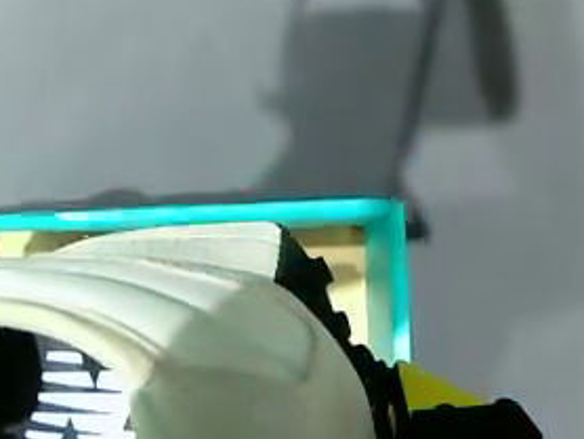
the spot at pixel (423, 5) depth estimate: 34 centimetres
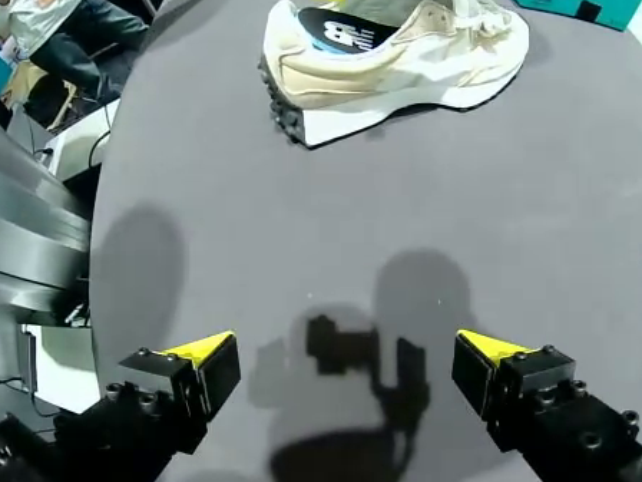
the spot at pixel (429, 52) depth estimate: 18 centimetres
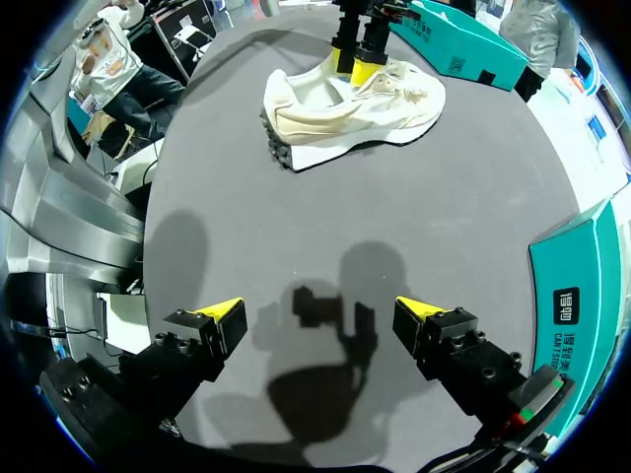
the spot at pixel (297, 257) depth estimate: 23 centimetres
